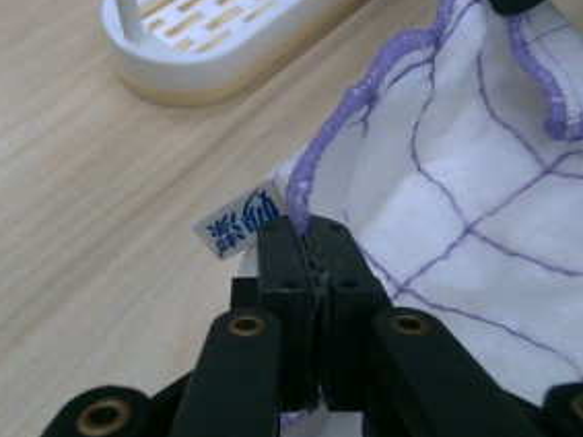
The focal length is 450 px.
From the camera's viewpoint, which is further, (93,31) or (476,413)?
(93,31)

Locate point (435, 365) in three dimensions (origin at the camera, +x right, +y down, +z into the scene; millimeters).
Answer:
(19, 20, 61)

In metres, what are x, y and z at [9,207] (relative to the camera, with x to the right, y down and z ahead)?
(-0.106, -0.004, 0.161)

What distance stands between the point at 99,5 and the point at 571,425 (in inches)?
9.74

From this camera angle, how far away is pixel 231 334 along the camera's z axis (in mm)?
68

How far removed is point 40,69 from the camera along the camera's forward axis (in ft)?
0.639

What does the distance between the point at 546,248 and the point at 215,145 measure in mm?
128

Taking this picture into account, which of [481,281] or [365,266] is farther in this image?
[481,281]

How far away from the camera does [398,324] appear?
7.2cm

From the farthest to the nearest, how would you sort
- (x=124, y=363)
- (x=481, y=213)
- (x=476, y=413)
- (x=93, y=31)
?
1. (x=93, y=31)
2. (x=481, y=213)
3. (x=124, y=363)
4. (x=476, y=413)

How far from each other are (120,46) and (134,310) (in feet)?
0.337

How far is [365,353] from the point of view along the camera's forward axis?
7.7cm

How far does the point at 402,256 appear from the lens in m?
0.156

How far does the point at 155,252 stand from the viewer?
15.8cm

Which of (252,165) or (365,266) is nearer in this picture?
(365,266)

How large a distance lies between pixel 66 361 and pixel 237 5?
0.555 ft

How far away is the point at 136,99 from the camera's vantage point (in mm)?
192

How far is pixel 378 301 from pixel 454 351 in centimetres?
1.6

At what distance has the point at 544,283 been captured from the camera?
14.4 centimetres

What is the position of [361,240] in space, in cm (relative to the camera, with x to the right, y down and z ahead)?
(2.4, 0.8, 15.8)

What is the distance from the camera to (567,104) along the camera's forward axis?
17.7 centimetres

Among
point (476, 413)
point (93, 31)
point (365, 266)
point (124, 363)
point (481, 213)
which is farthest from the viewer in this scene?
point (93, 31)

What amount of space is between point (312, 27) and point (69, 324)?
0.170 metres
